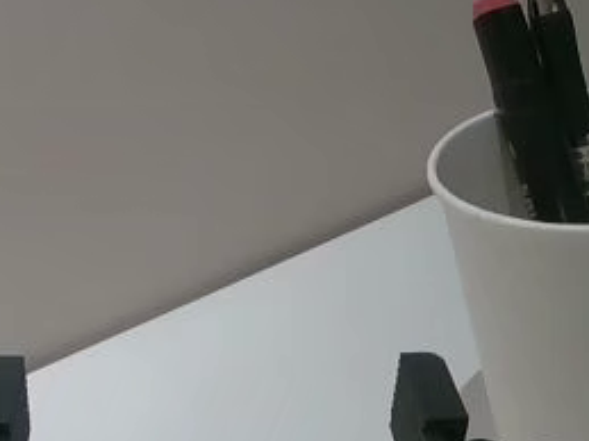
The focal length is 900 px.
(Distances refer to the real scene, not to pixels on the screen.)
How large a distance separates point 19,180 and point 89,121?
40mm

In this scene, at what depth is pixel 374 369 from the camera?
0.38 meters

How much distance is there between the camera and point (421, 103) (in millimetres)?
479

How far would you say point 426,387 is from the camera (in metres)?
0.17

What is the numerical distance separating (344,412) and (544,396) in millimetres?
111

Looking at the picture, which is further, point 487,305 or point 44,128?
point 44,128

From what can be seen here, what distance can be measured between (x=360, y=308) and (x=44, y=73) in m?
0.17

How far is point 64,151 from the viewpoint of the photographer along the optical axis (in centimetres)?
38.4

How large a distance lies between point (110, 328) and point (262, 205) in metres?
0.10

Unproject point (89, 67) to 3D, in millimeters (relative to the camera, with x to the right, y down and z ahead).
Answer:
(-88, -66, 377)

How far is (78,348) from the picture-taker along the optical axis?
1.380 feet

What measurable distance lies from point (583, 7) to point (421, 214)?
0.15 m

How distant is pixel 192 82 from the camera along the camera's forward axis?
40.6 cm

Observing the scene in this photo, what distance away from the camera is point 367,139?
46.9 centimetres

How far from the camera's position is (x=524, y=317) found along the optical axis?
0.25 metres

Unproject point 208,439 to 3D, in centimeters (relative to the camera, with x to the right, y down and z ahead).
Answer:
(-3.4, 8.6, 35.1)

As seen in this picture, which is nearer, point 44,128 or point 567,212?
point 567,212

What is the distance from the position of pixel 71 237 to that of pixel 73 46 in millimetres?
87

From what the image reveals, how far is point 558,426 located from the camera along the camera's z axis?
264 mm

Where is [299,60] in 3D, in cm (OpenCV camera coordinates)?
(0.1, -7.7, 43.1)
